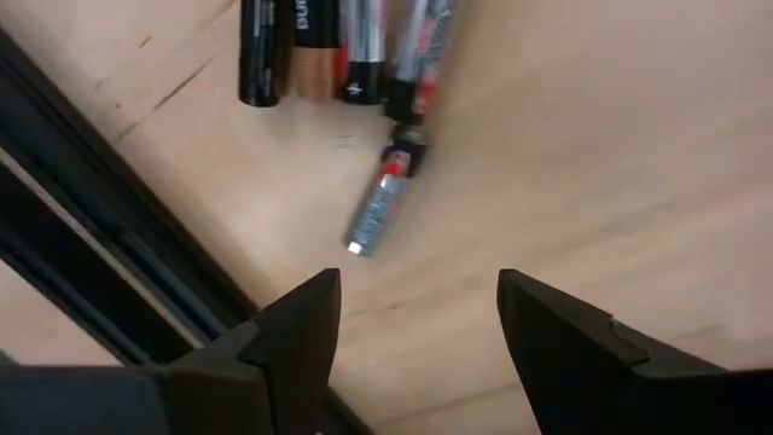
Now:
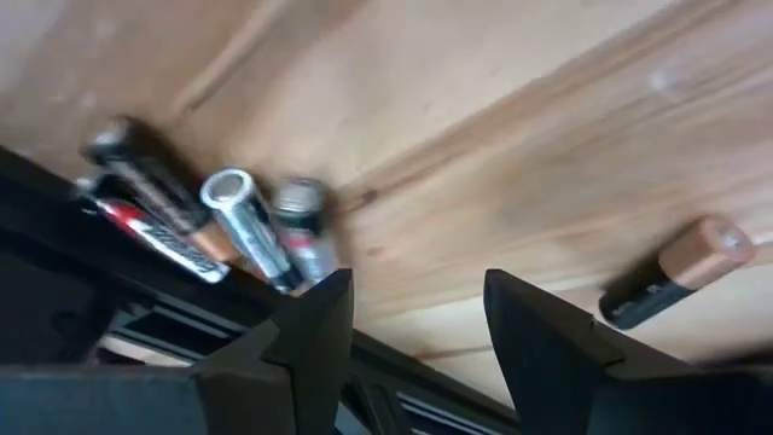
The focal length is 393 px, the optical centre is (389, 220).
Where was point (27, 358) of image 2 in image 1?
on the gripper
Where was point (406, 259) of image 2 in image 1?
out of view
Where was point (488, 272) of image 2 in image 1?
on the gripper
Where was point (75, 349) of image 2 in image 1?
on the gripper
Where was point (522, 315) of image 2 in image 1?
on the gripper
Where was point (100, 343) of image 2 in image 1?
on the gripper
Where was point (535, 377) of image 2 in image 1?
on the gripper
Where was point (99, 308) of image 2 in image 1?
on the gripper
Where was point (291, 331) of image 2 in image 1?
on the gripper
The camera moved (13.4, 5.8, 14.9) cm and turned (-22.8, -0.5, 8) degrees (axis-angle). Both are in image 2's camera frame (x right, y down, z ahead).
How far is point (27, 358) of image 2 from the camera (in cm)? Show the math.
Match in image 1: it moves with the camera, so can't triangulate
Depth by eye ≈ 9.6 cm
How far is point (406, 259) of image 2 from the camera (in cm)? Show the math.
Match in image 1: out of view, so can't triangulate
Depth by eye ≈ 14.1 cm
